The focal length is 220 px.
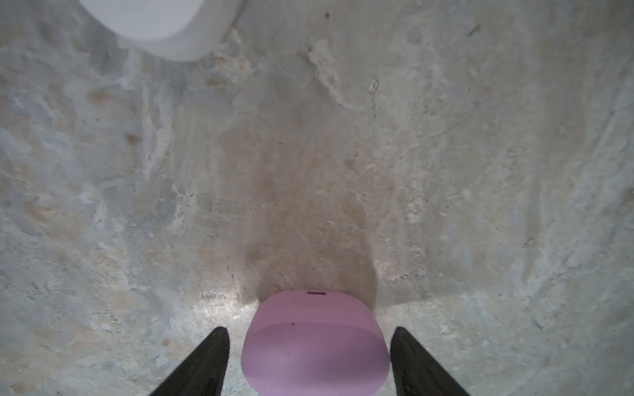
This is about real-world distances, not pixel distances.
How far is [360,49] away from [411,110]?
0.029 meters

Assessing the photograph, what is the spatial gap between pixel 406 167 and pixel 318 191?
0.038m

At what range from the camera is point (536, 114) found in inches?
3.37

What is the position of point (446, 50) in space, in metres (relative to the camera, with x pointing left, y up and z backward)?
(-0.051, 0.055, -0.080)

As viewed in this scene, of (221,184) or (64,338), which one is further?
(64,338)

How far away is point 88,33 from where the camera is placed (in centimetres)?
7.9

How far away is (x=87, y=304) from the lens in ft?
0.358

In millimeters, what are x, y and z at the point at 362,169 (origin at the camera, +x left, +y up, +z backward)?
(-24, 17, -92)

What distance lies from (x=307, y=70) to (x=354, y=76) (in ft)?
0.058

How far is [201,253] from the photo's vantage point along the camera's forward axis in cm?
10.2

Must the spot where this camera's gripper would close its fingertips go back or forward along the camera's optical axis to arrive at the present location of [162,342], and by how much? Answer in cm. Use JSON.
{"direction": "forward", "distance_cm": 2.1}

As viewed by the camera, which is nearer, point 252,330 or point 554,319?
point 252,330

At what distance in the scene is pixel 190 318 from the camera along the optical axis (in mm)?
111

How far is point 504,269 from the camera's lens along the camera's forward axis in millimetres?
103

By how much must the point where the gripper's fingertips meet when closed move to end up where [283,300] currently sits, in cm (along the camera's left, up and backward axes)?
(0.8, 1.6, 0.0)

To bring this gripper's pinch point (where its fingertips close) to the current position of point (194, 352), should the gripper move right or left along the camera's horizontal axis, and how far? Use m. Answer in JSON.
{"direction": "left", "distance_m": 0.038}

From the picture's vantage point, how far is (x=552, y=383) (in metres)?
0.122

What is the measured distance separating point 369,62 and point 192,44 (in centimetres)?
5.9

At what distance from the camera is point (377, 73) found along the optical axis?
82mm

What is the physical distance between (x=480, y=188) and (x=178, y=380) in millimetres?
128

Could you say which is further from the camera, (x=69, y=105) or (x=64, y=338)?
(x=64, y=338)

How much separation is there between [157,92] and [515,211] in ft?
0.503

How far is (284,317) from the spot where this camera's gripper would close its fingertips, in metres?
0.018

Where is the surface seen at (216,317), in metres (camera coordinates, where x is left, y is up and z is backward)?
(0.044, -0.048, -0.111)

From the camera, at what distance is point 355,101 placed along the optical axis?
3.33 inches
